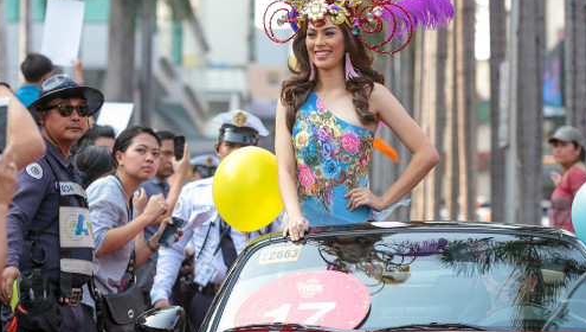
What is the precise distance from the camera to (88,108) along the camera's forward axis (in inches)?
263

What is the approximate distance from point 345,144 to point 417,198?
29.3m

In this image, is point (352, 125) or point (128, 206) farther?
point (128, 206)

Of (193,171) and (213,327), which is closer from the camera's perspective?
(213,327)

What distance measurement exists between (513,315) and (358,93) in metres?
1.82

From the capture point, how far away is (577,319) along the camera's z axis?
5.27 metres

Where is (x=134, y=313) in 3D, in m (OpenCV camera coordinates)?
(-0.90, 0.84, 7.43)

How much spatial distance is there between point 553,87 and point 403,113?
71.0m

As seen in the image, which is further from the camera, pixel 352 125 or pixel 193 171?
pixel 193 171

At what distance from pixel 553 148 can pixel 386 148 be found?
16.3ft

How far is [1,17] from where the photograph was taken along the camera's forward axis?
27.2 metres

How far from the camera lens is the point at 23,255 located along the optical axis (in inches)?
251

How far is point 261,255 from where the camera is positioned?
5.86 meters

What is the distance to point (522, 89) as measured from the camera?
1665 centimetres

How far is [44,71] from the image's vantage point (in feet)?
30.9

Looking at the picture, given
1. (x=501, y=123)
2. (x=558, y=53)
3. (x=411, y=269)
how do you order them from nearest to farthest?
(x=411, y=269)
(x=501, y=123)
(x=558, y=53)

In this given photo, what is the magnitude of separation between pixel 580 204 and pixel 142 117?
47.2 metres

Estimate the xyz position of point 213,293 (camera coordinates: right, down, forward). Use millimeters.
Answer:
(-504, 810, 8309)

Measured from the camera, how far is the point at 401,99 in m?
40.8

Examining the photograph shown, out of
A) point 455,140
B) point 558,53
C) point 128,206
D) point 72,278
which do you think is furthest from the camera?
point 558,53

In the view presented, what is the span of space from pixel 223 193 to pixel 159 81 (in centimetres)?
5974

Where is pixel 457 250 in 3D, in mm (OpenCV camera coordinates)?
(707, 364, 5588)

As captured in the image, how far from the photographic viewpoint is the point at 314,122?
262 inches
